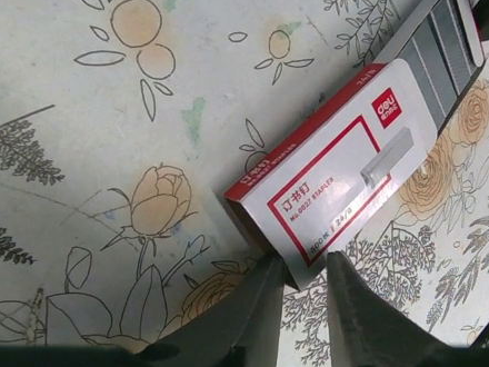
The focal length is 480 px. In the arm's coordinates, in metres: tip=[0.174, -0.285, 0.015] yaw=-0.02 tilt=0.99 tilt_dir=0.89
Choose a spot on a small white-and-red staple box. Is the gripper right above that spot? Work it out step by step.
Small white-and-red staple box: at (328, 176)
Spot straight below the gripper: (305, 257)
Error right in the image ≈ 0.004 m
Error up in the image ≈ 0.025 m
Image right, in the arm's axes = (cos(yaw), sin(yaw)) = (cos(-0.02), sin(-0.02)) = (1.000, -0.020)
Image up, in the arm's axes = (-sin(yaw), cos(yaw)) = (0.020, 1.000)
Move = error right · image right + error up · image up = 0.004 · (1.000, -0.020) + 0.025 · (0.020, 1.000) = (0.005, 0.025) m
Goal = tip + move = (0.174, -0.285) + (0.005, 0.025) = (0.179, -0.260) m
Length of the move = √(0.005² + 0.025²) = 0.025 m
Lined up (within 0.02 m)? 0.025 ≥ 0.02, so no
